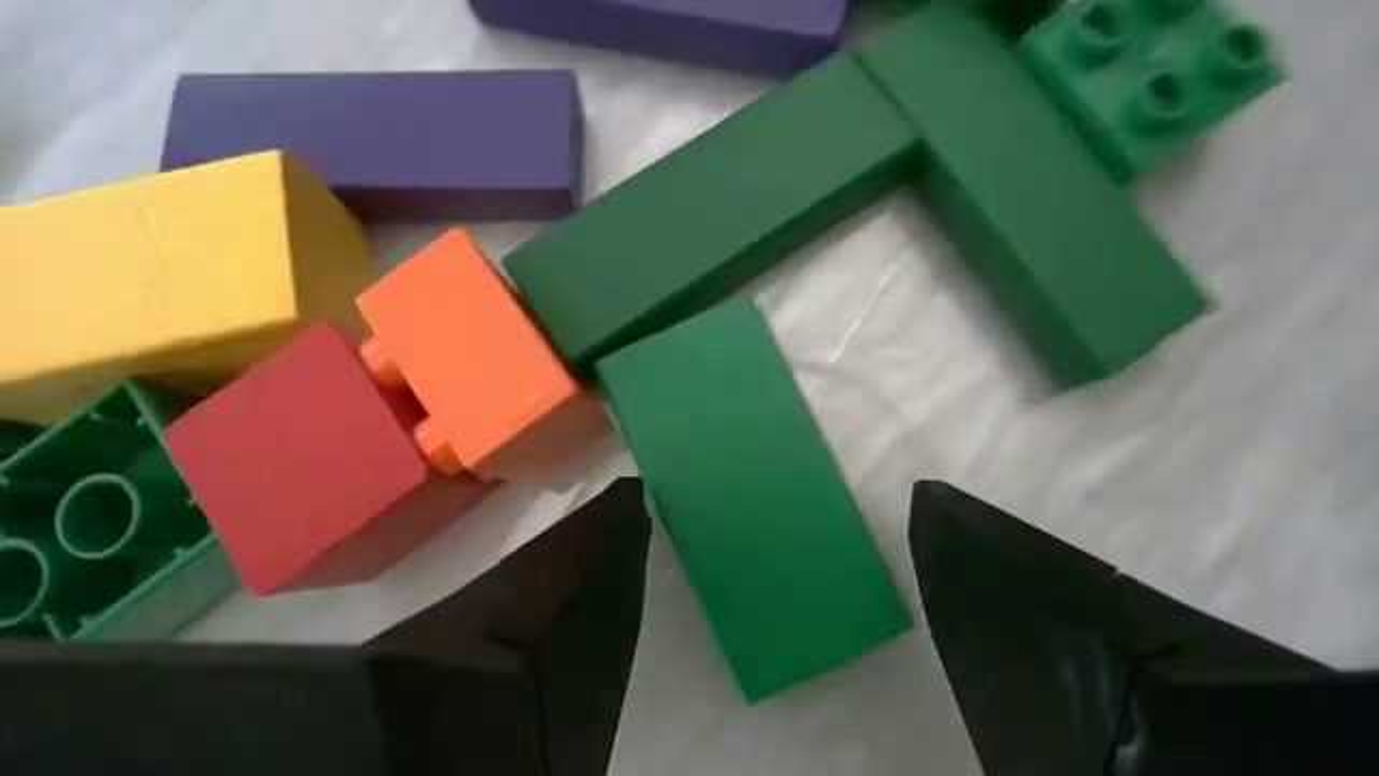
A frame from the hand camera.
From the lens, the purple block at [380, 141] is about 13.0 cm away.
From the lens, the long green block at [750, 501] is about 11.5 cm away.
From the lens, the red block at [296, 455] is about 10.2 cm away.
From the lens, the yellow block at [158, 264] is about 11.0 cm away.
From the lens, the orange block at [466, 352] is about 10.3 cm away.
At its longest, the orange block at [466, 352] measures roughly 4.3 cm.
